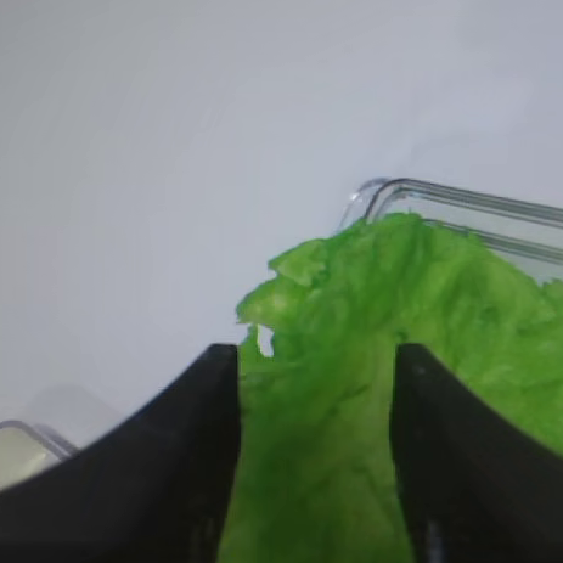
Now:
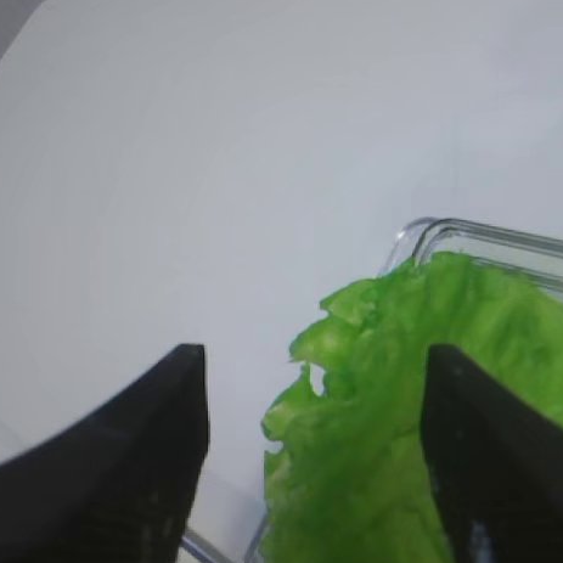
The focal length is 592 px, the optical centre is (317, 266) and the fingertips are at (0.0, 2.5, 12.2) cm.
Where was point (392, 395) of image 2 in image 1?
[339, 356]
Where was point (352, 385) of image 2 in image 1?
[299, 346]
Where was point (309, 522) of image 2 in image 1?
[254, 487]
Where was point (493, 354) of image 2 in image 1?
[442, 313]
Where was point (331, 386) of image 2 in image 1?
[278, 347]
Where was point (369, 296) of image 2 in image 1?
[319, 256]
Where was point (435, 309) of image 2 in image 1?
[385, 269]
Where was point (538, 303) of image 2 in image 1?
[486, 263]
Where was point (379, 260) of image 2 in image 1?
[333, 221]
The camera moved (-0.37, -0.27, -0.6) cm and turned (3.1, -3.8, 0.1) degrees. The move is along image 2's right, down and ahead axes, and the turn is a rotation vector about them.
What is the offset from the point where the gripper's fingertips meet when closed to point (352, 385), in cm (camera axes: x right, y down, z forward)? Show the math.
Match in image 1: (299, 346)
Lens distortion: small
With the camera's turn undone = (299, 346) rotated by (-3.1, 3.8, -0.1) degrees = (338, 379)
Disparity in x = 338 - 352 = -14 px
Pixels from centre = 338 - 317 = 21 px
Depth = (focal length * move right - pixels from centre * move ahead) / disparity = (592 * (-0.37) - 21 * (-0.6)) / (-14) = (-219.04 - (-12.6)) / (-14) = -206.44 / (-14) = 14.7 cm
Right of the camera = (x - centre x) * depth / focal length = (352 - 317) * 14.7 / 592 = 0.9 cm
Down from the camera = (y - centre y) * depth / focal length = (385 - 266) * 14.7 / 592 = 3.0 cm
Offset = (right, down, depth) - fingertips = (0.9, 3.0, 14.7) - (0.0, 2.5, 12.2) = (0.9, 0.5, 2.5) cm
If I closed now, would that point be between the fingertips? no
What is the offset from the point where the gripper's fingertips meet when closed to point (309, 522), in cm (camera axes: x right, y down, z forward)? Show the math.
Match in image 1: (254, 487)
Lens distortion: small
With the camera's turn undone = (254, 487) rotated by (-3.1, 3.8, -0.1) degrees = (293, 523)
Disparity in x = 293 - 309 = -16 px
Pixels from centre = 293 - 317 = -24 px
Depth = (focal length * move right - pixels from centre * move ahead) / disparity = (592 * (-0.37) - (-24) * (-0.6)) / (-16) = (-219.04 - 14.4) / (-16) = -233.44 / (-16) = 14.6 cm
Right of the camera = (x - centre x) * depth / focal length = (309 - 317) * 14.6 / 592 = -0.2 cm
Down from the camera = (y - centre y) * depth / focal length = (522 - 266) * 14.6 / 592 = 6.3 cm
Offset = (right, down, depth) - fingertips = (-0.2, 6.3, 14.6) - (0.0, 2.5, 12.2) = (-0.2, 3.8, 2.4) cm
If I closed now, would that point be between the fingertips? no
